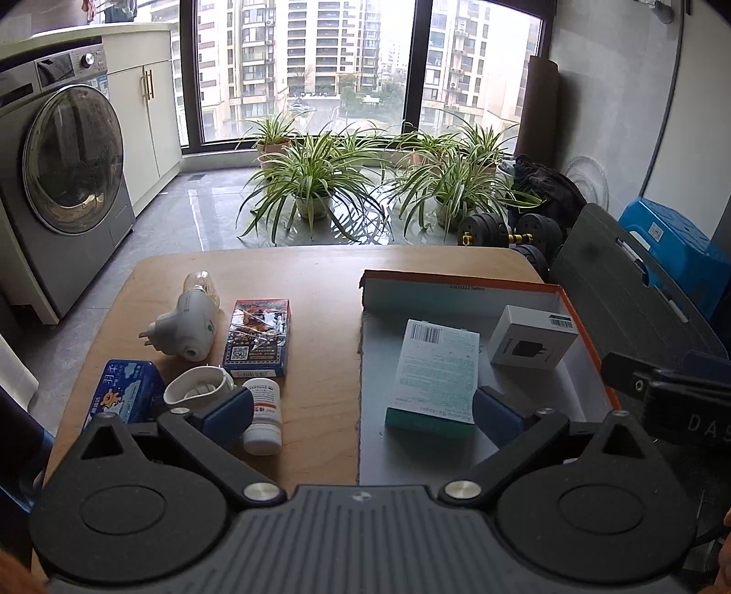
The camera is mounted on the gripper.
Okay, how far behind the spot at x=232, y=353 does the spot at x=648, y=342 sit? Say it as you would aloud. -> twenty-six centimetres
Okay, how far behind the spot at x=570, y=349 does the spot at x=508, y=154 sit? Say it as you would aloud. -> one hundred twenty-two centimetres
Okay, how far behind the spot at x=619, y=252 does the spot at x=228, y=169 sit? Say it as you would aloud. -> one hundred two centimetres
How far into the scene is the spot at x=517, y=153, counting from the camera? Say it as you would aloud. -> one hundred forty-six centimetres
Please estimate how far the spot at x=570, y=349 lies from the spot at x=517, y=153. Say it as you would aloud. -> one hundred fifty-one centimetres
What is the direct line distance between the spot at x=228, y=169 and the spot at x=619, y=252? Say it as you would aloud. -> one hundred eighty-two centimetres
